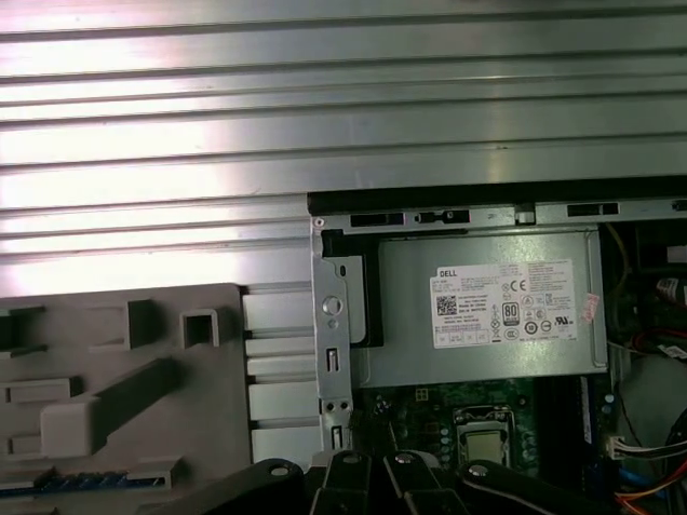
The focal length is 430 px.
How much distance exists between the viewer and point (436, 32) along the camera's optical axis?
0.391 meters

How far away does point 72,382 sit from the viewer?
357mm

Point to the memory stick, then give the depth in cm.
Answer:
[63, 479], 35.0 cm

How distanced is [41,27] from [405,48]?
1.081 feet

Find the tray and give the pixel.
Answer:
(215, 431)

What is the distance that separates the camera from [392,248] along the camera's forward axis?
8.80 inches

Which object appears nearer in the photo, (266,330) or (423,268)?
(423,268)

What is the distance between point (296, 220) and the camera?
1.250ft

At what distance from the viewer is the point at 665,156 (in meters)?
0.392

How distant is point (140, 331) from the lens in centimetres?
34.8

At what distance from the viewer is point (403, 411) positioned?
0.361 metres

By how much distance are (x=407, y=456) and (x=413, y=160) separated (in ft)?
1.013

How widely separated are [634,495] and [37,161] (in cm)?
57.4

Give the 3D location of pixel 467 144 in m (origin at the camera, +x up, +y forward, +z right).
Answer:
(0.103, 0.388, 0.113)

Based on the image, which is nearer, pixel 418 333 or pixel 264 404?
pixel 418 333

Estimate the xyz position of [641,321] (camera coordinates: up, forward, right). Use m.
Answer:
(-0.056, 0.372, 0.262)

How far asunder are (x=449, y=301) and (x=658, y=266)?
0.119m

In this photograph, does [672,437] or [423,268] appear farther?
[672,437]

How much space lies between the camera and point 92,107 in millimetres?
382
